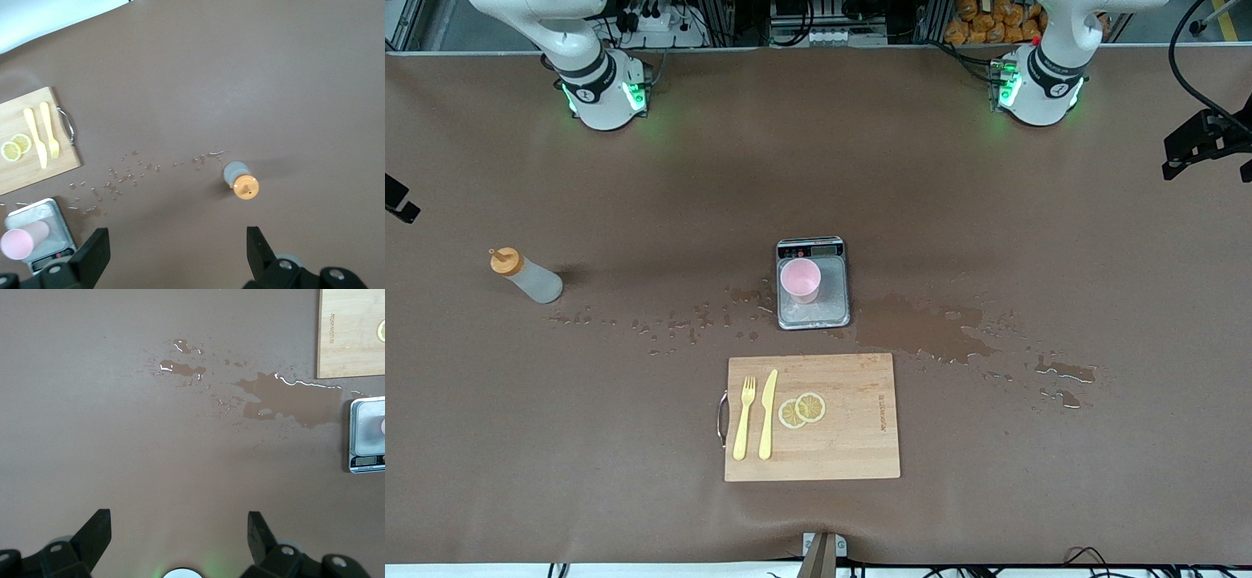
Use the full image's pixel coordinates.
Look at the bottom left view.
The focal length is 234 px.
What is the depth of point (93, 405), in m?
0.631
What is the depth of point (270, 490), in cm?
67.1
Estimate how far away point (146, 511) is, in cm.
68.8
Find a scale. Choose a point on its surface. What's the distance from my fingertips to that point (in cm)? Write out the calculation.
Where the fingertips would meet: at (179, 524), depth ≈ 16.4 cm
Scale: at (363, 430), depth ≈ 59.8 cm
Ahead = object depth - fingertip depth = 59.8 - 16.4 = 43.4 cm
Right of the fingertips ≈ 44.8 cm
Down from the fingertips ≈ -7.6 cm
Distance = √(ahead² + right² + down²) = √(43.4² + 44.8² + (-7.6)²) = 62.8 cm
